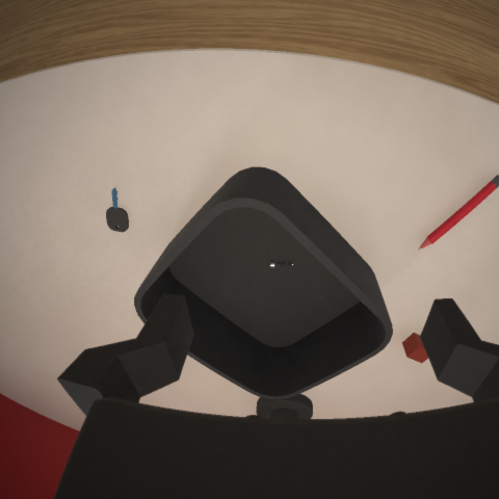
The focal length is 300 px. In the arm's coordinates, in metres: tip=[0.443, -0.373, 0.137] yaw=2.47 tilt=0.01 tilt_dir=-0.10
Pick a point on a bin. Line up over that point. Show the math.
Bin: at (263, 304)
Going straight down, the gripper lands at: (303, 186)
Offset right in the image ~ -0.037 m
Offset up in the image ~ -0.133 m
Image right, in the arm's axes = (cos(yaw), sin(yaw)) = (cos(2.47), sin(2.47)) = (-0.783, 0.622)
Image up, in the arm's axes = (-sin(yaw), cos(yaw)) = (-0.622, -0.783)
Move = offset right * image right + offset up * image up = -0.037 * (-0.783, 0.622) + (-0.133) * (-0.622, -0.783) = (0.112, 0.081) m
New position = tip + move = (0.443, -0.373) + (0.112, 0.081) = (0.555, -0.292) m
Distance to move = sqrt(0.112**2 + 0.081**2) = 0.138 m
Lined up already (within 0.02 m)? 0.138 >= 0.02, so no
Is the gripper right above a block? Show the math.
Block: at (415, 348)
Going straight down, the gripper lands at: (303, 186)
Offset right in the image ~ 0.147 m
Offset up in the image ~ -0.185 m
Image right, in the arm's axes = (cos(yaw), sin(yaw)) = (cos(2.47), sin(2.47)) = (-0.783, 0.622)
Image up, in the arm's axes = (-sin(yaw), cos(yaw)) = (-0.622, -0.783)
Move = offset right * image right + offset up * image up = 0.147 * (-0.783, 0.622) + (-0.185) * (-0.622, -0.783) = (0.000, 0.236) m
New position = tip + move = (0.443, -0.373) + (0.000, 0.236) = (0.443, -0.137) m
Distance to move = sqrt(0.000**2 + 0.236**2) = 0.236 m
Lined up (within 0.02 m)? 0.236 >= 0.02, so no
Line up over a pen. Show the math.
Pen: at (463, 211)
Going straight down, the gripper lands at: (303, 186)
Offset right in the image ~ 0.156 m
Offset up in the image ~ -0.010 m
Image right, in the arm's axes = (cos(yaw), sin(yaw)) = (cos(2.47), sin(2.47)) = (-0.783, 0.622)
Image up, in the arm's axes = (-sin(yaw), cos(yaw)) = (-0.622, -0.783)
Move = offset right * image right + offset up * image up = 0.156 * (-0.783, 0.622) + (-0.010) * (-0.622, -0.783) = (-0.116, 0.105) m
New position = tip + move = (0.443, -0.373) + (-0.116, 0.105) = (0.327, -0.268) m
Distance to move = sqrt((-0.116)**2 + 0.105**2) = 0.156 m
Lined up already (within 0.02 m)? 0.156 >= 0.02, so no
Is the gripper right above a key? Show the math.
Key: at (116, 215)
Going straight down, the gripper lands at: (303, 186)
Offset right in the image ~ -0.189 m
Offset up in the image ~ -0.029 m
Image right, in the arm's axes = (cos(yaw), sin(yaw)) = (cos(2.47), sin(2.47)) = (-0.783, 0.622)
Image up, in the arm's axes = (-sin(yaw), cos(yaw)) = (-0.622, -0.783)
Move = offset right * image right + offset up * image up = -0.189 * (-0.783, 0.622) + (-0.029) * (-0.622, -0.783) = (0.166, -0.095) m
New position = tip + move = (0.443, -0.373) + (0.166, -0.095) = (0.609, -0.468) m
Distance to move = sqrt(0.166**2 + (-0.095)**2) = 0.191 m
Lined up (within 0.02 m)? 0.191 >= 0.02, so no
